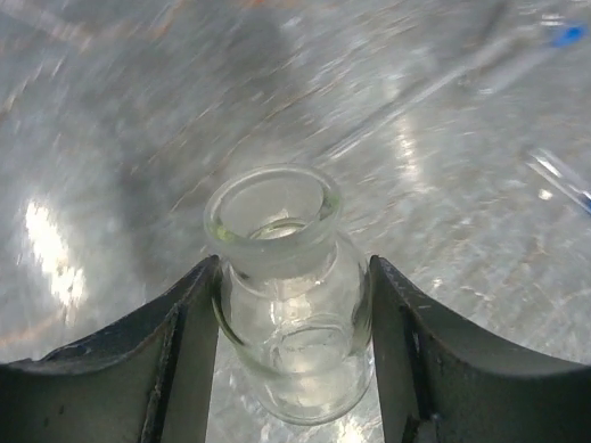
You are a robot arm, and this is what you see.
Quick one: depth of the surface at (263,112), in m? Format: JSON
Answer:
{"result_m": 0.216}
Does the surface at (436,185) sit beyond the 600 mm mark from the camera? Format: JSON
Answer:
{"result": false}
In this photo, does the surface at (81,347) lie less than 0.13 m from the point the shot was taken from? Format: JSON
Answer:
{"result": true}
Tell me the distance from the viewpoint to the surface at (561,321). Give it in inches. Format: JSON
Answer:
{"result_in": 11.9}
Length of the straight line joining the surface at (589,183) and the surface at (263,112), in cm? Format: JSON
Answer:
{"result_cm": 23.3}
